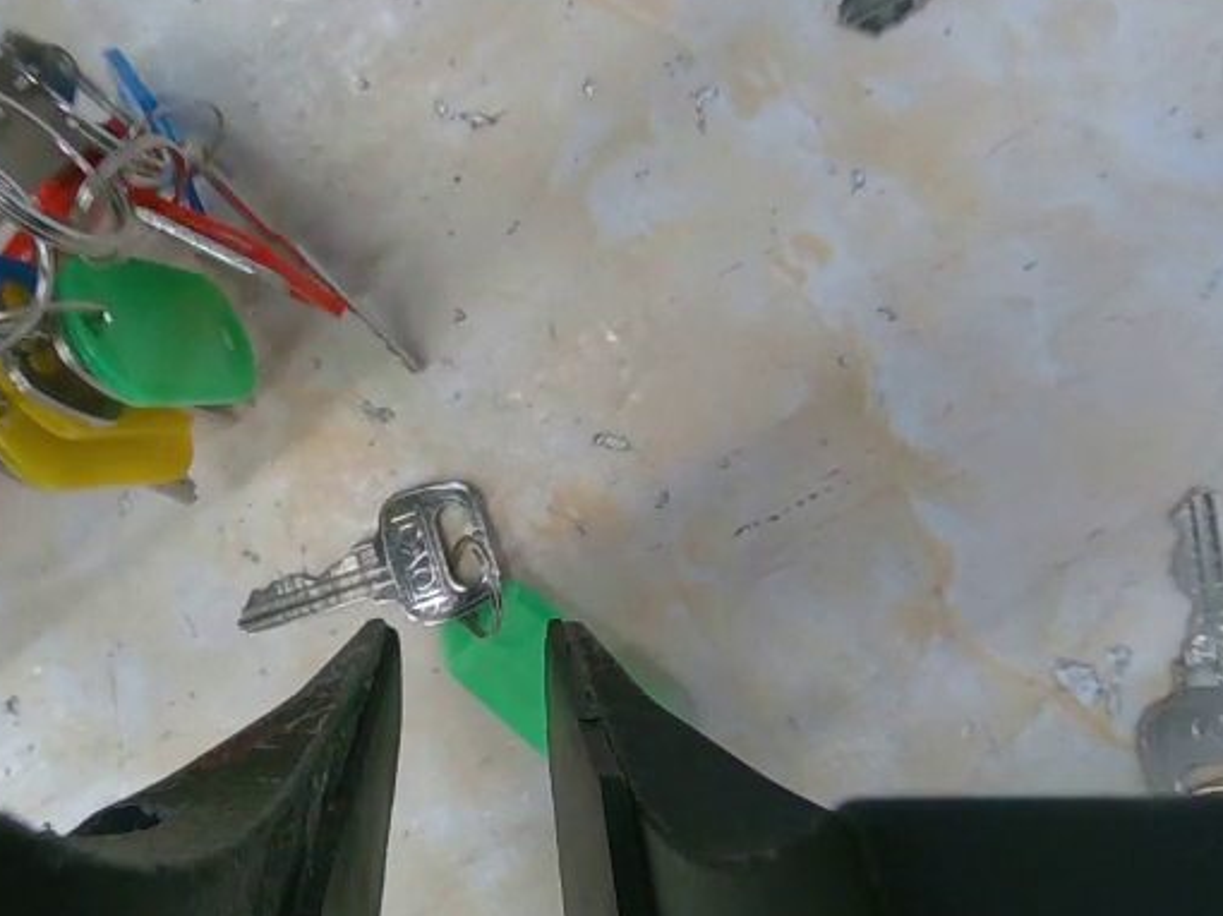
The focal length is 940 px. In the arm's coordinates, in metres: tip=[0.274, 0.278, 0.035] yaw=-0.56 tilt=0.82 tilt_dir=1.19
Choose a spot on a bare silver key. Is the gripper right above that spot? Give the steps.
Bare silver key: pixel (1202, 737)
Where the gripper would land: (501, 614)
Gap right in the picture ≈ 0.116 m
Gap up in the picture ≈ -0.015 m
Picture right, in the arm's axes = (cos(yaw), sin(yaw)) = (cos(-0.56), sin(-0.56)) = (0.847, -0.531)
Picture up, in the arm's axes = (-sin(yaw), cos(yaw)) = (0.531, 0.847)
Move = gap right × picture right + gap up × picture up = 0.116 × (0.847, -0.531) + (-0.015) × (0.531, 0.847) = (0.090, -0.074) m
Goal = tip + move = (0.274, 0.278) + (0.090, -0.074) = (0.364, 0.204) m
Distance to move = √(0.090² + (-0.074)²) = 0.117 m
Lined up (within 0.02 m)? 0.117 ≥ 0.02, so no
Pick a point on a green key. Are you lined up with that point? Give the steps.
Green key: pixel (169, 346)
Where the gripper would land: (501, 614)
Gap right in the picture ≈ -0.048 m
Gap up in the picture ≈ 0.046 m
Picture right, in the arm's axes = (cos(yaw), sin(yaw)) = (cos(-0.56), sin(-0.56)) = (0.847, -0.531)
Picture up, in the arm's axes = (-sin(yaw), cos(yaw)) = (0.531, 0.847)
Move = gap right × picture right + gap up × picture up = -0.048 × (0.847, -0.531) + 0.046 × (0.531, 0.847) = (-0.016, 0.064) m
Goal = tip + move = (0.274, 0.278) + (-0.016, 0.064) = (0.258, 0.342) m
Distance to move = √((-0.016)² + 0.064²) = 0.066 m
Lined up (within 0.02 m)? 0.066 ≥ 0.02, so no
